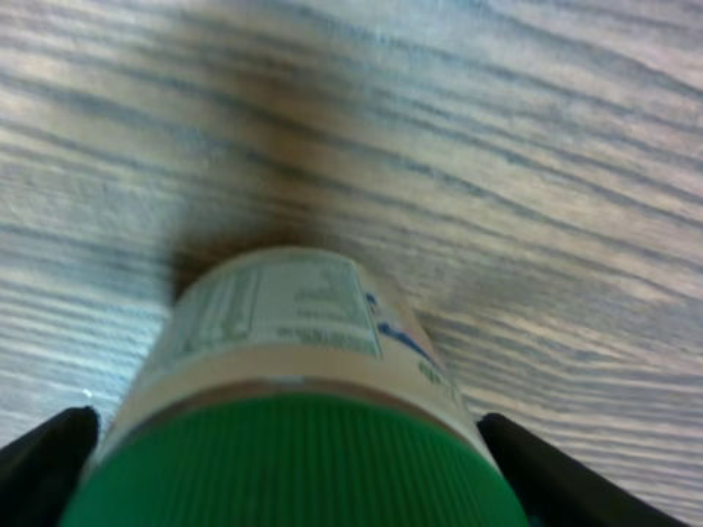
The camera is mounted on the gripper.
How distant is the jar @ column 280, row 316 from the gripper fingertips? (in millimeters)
32 millimeters.
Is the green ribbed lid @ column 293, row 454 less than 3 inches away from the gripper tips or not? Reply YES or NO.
YES.
